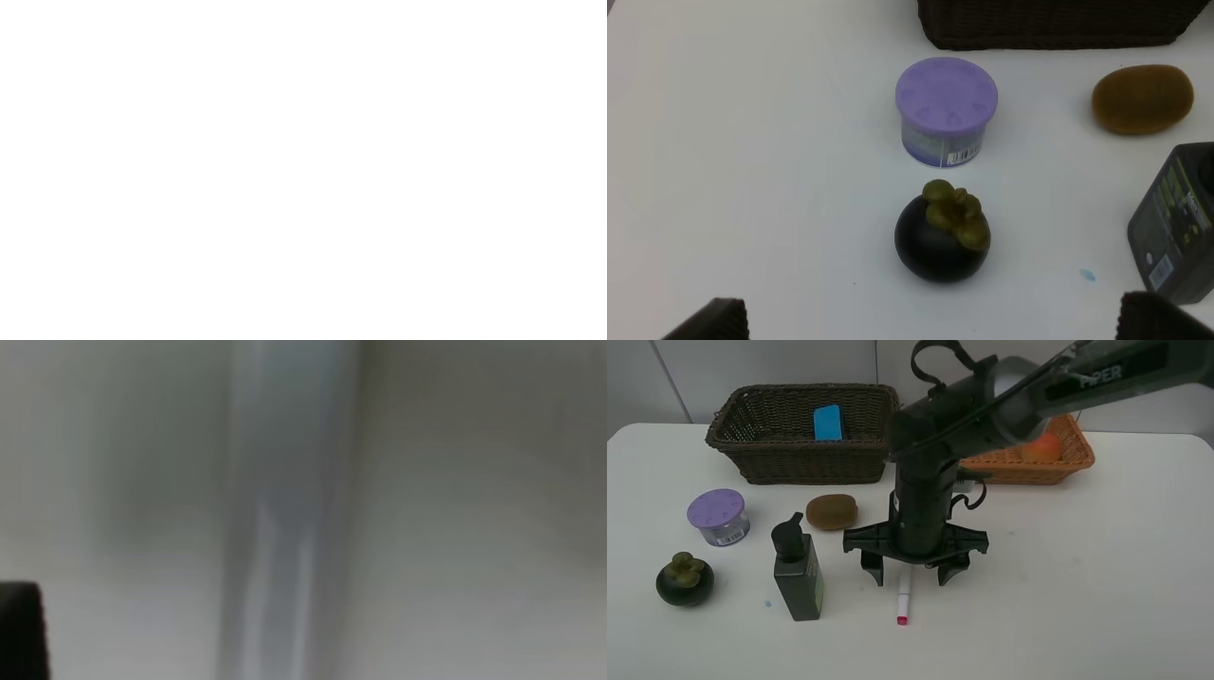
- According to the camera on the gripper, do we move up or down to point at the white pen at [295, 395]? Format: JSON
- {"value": "up"}
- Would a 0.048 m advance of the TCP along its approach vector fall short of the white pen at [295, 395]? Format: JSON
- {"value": false}
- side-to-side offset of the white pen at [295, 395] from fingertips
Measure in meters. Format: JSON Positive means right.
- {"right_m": -0.006}
